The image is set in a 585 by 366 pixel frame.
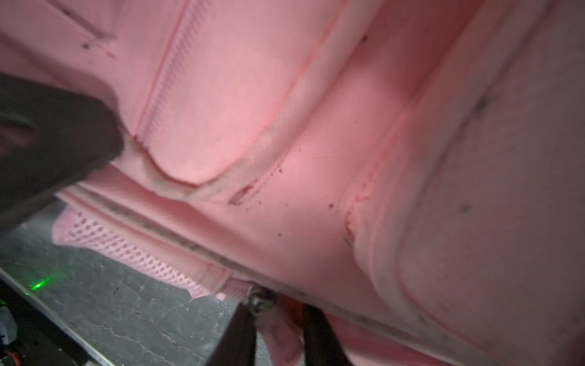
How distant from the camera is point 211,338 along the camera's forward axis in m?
0.186

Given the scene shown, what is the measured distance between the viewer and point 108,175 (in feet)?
0.210

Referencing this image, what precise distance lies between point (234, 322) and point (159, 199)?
4.8 centimetres

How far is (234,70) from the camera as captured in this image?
0.052m

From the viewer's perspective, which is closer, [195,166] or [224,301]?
[195,166]

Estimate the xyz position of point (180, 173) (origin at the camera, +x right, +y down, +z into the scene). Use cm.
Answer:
(-3.1, -0.3, 6.3)

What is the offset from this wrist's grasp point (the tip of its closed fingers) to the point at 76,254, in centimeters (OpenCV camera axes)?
(-19.4, 1.3, 10.0)

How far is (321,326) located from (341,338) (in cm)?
1.5

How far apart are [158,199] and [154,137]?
0.019 metres

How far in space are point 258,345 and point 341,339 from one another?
13.5 centimetres

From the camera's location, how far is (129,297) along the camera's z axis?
192 millimetres

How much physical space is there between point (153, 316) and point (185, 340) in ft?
0.121

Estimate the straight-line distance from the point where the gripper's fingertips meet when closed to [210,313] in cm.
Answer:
12.1

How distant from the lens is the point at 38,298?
0.691ft

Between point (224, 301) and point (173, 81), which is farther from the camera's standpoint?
point (224, 301)

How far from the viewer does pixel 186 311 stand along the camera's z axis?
0.185m

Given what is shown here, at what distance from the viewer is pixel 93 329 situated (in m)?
0.206

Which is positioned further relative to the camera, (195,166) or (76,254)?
(76,254)

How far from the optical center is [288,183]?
6.3 centimetres

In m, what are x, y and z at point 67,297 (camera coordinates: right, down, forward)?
(-0.214, 0.107, 0.204)

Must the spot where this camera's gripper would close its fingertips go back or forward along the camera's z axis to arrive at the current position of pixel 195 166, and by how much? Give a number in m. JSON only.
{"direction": "back", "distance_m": 0.032}

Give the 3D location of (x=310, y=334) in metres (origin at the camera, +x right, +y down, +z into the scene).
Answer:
(0.010, 0.047, 0.068)

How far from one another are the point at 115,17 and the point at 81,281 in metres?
0.245

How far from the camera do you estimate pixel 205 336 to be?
0.612 feet

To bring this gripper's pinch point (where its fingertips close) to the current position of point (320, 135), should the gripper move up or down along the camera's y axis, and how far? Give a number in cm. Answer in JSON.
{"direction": "up", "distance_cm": 6.3}
